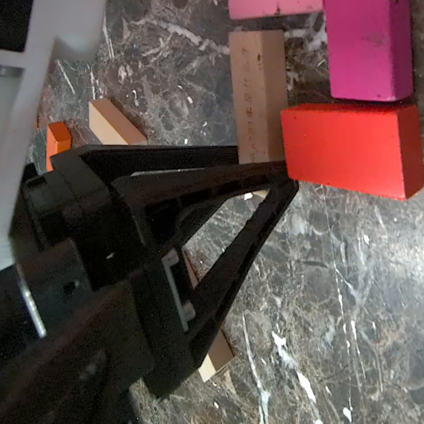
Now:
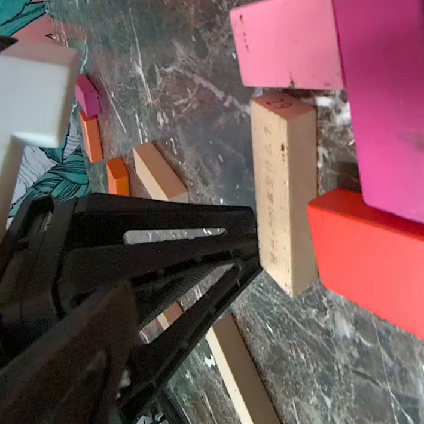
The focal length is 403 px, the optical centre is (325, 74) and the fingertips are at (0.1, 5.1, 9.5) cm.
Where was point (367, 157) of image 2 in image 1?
[336, 60]
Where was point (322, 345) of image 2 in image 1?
[277, 249]
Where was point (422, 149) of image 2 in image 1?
[379, 45]
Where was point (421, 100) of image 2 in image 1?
[381, 10]
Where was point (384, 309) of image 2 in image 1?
[340, 179]
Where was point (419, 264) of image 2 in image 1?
[370, 133]
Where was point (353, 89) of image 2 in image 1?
[330, 8]
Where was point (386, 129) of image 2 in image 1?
[354, 34]
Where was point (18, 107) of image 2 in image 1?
[62, 8]
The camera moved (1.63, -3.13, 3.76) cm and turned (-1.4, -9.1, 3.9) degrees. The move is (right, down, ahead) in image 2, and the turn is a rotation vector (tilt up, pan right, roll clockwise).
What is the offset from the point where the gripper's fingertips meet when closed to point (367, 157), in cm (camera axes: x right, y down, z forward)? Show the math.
Match in image 1: (336, 60)
Lens distortion: small
Without the rotation = (336, 60) rotated by (1.4, 9.1, -3.9) degrees = (400, 47)
Parallax in y = 47 − 157 = -110 px
Pixels from centre = 47 − 74 = -27 px
Depth = (focal length × move down − pixels from centre × move ahead) ÷ parallax = (403 × (-3.13) − (-27) × 3.76) ÷ (-110) = (-1261.39 − (-101.52)) ÷ (-110) = -1159.87 ÷ (-110) = 10.5 cm
Right of the camera ≈ 1.1 cm
Down from the camera ≈ 2.0 cm
From the fingertips = (right, down, depth) − fingertips = (1.1, 2.0, 10.5) − (0.1, 5.1, 9.5) = (1.0, -3.1, 1.0) cm
Is that point where the fingertips would close? no
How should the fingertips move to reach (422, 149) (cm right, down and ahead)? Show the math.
Match in image 1: (379, 45)
Lens distortion: small
Without the rotation = (379, 45) rotated by (1.4, 9.1, -3.9) degrees = (444, 28)
Parallax in y = 28 − 149 = -121 px
Pixels from centre = 28 − 74 = -46 px
Depth = (focal length × move down − pixels from centre × move ahead) ÷ parallax = (403 × (-3.13) − (-46) × 3.76) ÷ (-121) = (-1261.39 − (-172.96)) ÷ (-121) = -1088.43 ÷ (-121) = 9.0 cm
Right of the camera = (x − centre x) × depth ÷ focal length = (422 − 325) × 9.0 ÷ 403 = 2.2 cm
Down from the camera = (y − centre y) × depth ÷ focal length = (149 − 74) × 9.0 ÷ 403 = 1.7 cm
From the fingertips = (right, down, depth) − fingertips = (2.2, 1.7, 9.0) − (0.1, 5.1, 9.5) = (2.1, -3.4, -0.5) cm
Is that point where the fingertips would close? no
